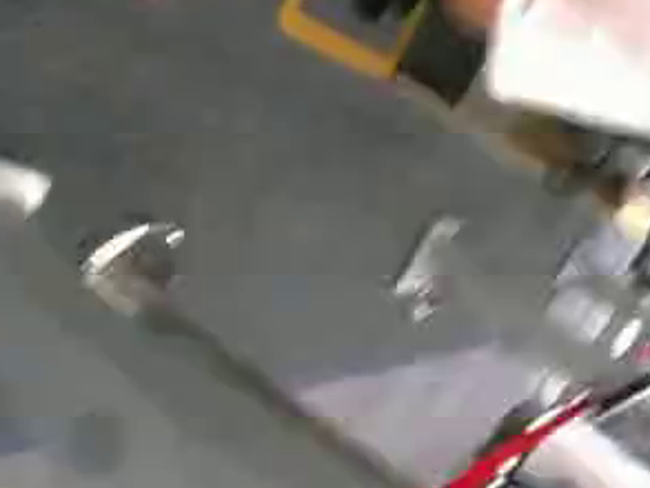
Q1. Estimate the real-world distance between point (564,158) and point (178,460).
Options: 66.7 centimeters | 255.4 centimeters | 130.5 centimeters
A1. 130.5 centimeters

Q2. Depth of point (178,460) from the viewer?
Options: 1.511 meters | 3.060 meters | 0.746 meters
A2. 1.511 meters

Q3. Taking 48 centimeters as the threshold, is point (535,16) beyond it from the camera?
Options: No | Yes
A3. Yes

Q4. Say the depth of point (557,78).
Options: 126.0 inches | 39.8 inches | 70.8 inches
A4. 39.8 inches

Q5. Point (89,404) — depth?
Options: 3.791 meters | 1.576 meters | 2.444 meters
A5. 1.576 meters

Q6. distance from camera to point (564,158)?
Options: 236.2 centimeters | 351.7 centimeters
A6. 236.2 centimeters

